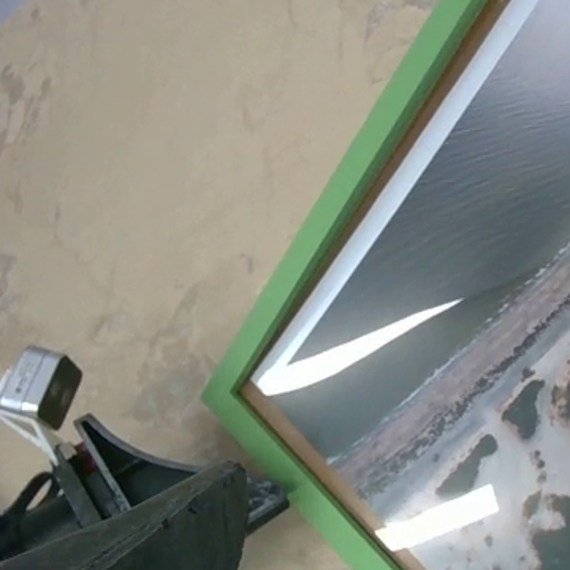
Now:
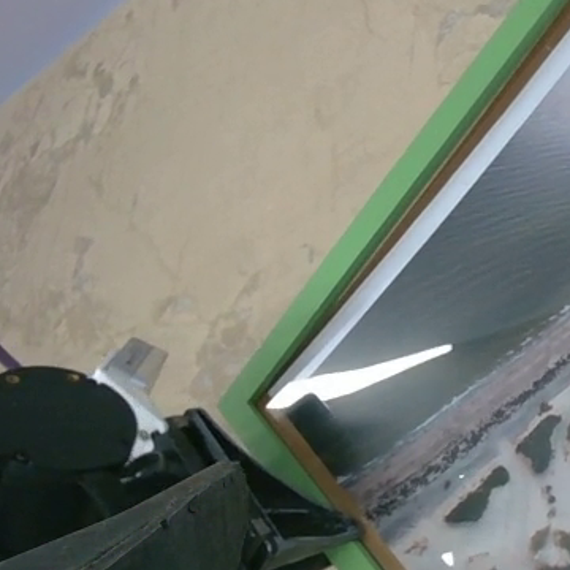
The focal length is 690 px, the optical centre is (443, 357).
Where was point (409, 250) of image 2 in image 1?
[369, 229]
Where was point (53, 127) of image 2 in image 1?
out of view
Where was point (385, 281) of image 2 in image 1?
[347, 263]
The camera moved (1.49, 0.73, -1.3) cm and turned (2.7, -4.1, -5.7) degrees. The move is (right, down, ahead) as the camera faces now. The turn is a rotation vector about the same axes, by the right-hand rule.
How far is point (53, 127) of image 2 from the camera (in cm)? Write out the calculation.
Same point in image 1: out of view, so can't triangulate
Depth ≈ 73.1 cm
